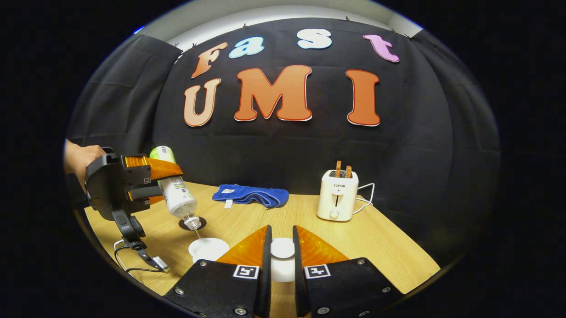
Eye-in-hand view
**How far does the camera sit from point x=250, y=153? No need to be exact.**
roughly 27 in

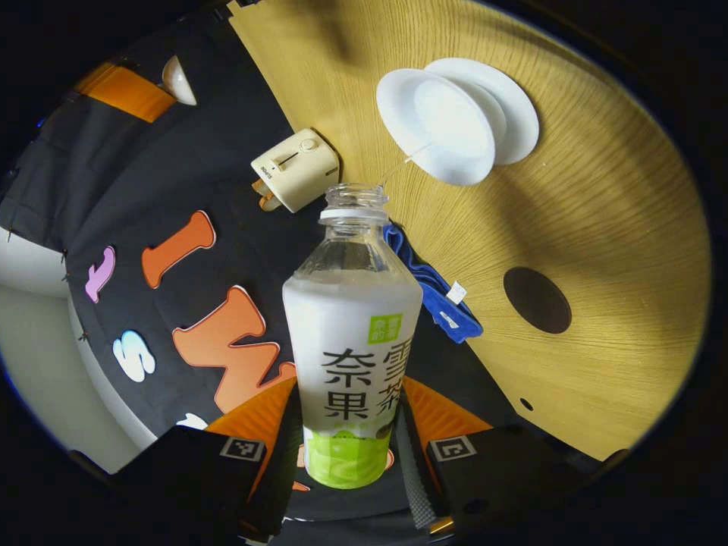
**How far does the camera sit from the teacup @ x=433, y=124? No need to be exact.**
roughly 4 in

